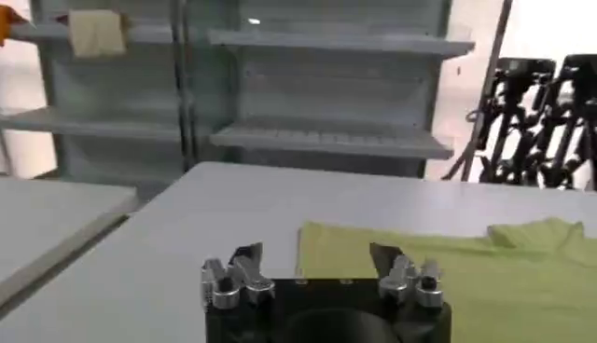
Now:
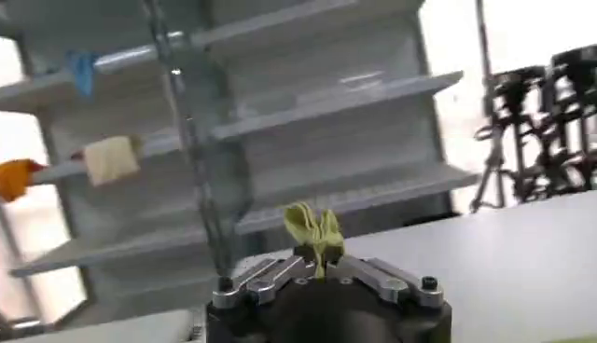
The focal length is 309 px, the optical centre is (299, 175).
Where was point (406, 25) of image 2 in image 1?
out of view
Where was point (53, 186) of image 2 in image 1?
[35, 48]
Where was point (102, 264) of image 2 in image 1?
[75, 138]
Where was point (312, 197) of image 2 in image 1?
[292, 129]
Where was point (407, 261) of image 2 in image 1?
[344, 200]
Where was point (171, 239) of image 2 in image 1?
[145, 131]
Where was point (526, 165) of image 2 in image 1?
[502, 157]
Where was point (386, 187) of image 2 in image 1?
[364, 139]
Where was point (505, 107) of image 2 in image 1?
[502, 94]
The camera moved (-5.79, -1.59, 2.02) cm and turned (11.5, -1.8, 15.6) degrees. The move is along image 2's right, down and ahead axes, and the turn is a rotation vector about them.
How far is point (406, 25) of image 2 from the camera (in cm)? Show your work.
Match in image 1: out of view, so can't triangulate
Depth ≈ 138.8 cm
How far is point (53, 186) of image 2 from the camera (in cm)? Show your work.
Match in image 1: (35, 48)
Lens distortion: small
Without the rotation = (35, 48) rotated by (-11.5, 1.8, -15.6) degrees = (46, 185)
Shift in x = 46 − 53 = -7 px, too small to triangulate
Depth ≈ 154.2 cm
